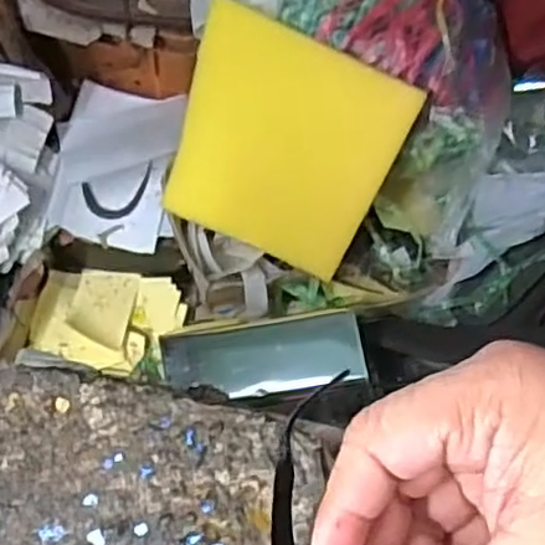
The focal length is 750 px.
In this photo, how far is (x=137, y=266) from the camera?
105.6 cm

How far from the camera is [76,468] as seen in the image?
443 millimetres

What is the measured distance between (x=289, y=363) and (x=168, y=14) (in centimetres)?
41.8

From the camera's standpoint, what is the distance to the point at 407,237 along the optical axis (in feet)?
3.087

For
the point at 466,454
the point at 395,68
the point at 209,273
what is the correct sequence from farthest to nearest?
the point at 209,273 → the point at 395,68 → the point at 466,454

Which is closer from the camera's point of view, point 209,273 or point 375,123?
point 375,123

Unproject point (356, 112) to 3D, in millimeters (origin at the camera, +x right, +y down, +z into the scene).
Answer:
(89, -167, 826)

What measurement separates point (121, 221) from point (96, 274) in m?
0.119

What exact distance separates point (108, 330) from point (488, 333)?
48.9 centimetres

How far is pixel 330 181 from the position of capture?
0.859 meters

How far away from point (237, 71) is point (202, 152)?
0.319 ft

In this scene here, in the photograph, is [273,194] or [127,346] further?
[127,346]

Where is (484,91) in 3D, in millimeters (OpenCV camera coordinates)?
(230, -194, 850)

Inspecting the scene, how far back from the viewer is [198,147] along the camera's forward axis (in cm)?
86.9

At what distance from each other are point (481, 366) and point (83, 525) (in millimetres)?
307

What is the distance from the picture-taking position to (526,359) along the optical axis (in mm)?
197

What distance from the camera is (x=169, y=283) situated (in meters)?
1.042

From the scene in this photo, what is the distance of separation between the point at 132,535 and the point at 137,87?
0.724 meters

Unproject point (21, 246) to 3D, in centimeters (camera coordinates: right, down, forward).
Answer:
(-30.0, -3.0, 91.0)

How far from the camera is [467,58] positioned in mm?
832

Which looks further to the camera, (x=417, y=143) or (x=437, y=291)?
(x=437, y=291)

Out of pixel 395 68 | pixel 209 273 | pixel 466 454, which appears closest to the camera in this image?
pixel 466 454

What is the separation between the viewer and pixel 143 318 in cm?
102.1
